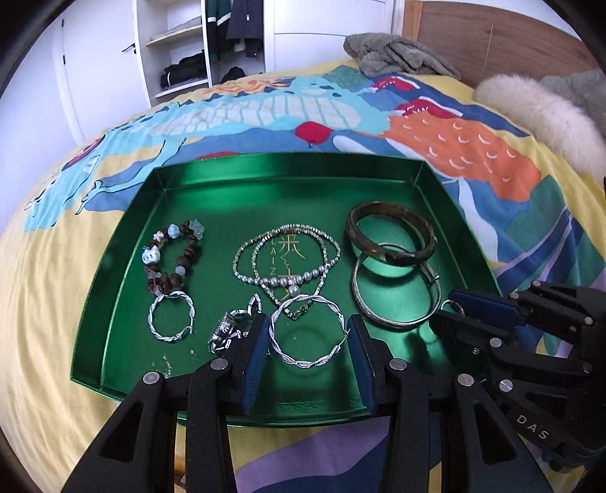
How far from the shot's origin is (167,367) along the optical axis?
119 millimetres

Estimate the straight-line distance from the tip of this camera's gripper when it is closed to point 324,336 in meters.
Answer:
0.019

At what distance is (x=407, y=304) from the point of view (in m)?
0.154

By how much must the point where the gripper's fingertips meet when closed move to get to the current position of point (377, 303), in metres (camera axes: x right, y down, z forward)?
(0.047, -0.004, 0.023)

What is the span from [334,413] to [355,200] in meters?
0.180

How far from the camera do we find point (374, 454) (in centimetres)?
9.5

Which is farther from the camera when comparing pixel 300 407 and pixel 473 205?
pixel 473 205

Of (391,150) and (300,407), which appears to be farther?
(391,150)

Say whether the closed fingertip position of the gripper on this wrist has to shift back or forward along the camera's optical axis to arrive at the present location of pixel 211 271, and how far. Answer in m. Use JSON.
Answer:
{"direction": "forward", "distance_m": 0.035}

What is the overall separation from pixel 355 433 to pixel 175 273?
0.158 metres

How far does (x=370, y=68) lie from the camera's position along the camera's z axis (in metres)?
0.464

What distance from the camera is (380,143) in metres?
0.261

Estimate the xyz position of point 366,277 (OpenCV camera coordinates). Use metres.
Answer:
(0.042, 0.014, 0.166)

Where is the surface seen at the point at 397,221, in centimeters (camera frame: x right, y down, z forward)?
(8.2, -3.4, 20.2)

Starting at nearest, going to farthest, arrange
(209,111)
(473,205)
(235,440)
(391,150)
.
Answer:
(235,440) → (473,205) → (391,150) → (209,111)

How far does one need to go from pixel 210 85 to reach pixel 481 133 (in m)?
1.388

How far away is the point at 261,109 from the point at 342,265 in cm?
36.1

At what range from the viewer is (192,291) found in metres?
0.154

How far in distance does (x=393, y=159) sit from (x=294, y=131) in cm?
14.9

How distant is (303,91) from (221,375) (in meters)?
0.596

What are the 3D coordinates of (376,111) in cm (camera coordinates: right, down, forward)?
(13.3, -28.8, 37.8)

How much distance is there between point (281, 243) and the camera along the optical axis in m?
0.182

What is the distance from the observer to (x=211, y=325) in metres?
0.140

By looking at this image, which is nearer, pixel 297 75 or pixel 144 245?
pixel 144 245

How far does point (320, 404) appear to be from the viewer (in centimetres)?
11.5

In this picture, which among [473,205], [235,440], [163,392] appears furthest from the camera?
[473,205]

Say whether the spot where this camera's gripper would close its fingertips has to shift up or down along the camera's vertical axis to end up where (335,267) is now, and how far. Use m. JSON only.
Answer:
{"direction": "up", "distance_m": 0.028}
